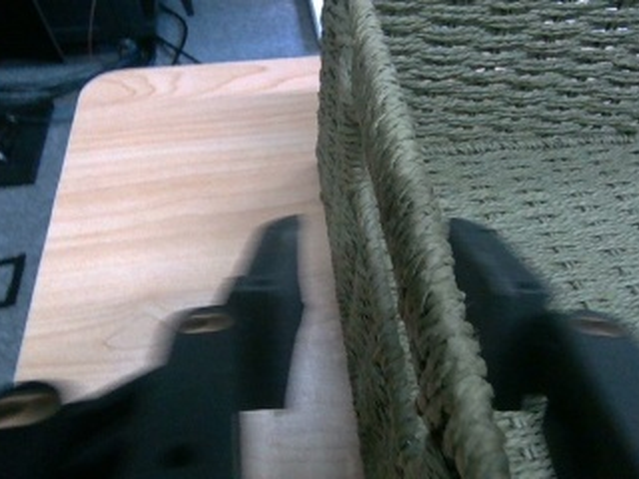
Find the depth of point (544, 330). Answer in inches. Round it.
3 inches.

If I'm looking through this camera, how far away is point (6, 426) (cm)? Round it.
About 6 centimeters.

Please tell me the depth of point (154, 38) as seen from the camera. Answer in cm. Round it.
Approximately 134 centimeters.

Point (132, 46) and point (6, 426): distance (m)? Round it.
Just about 1.43 meters.

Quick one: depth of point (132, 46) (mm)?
It's roughly 1265 millimeters from the lens.

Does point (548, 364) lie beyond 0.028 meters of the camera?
yes

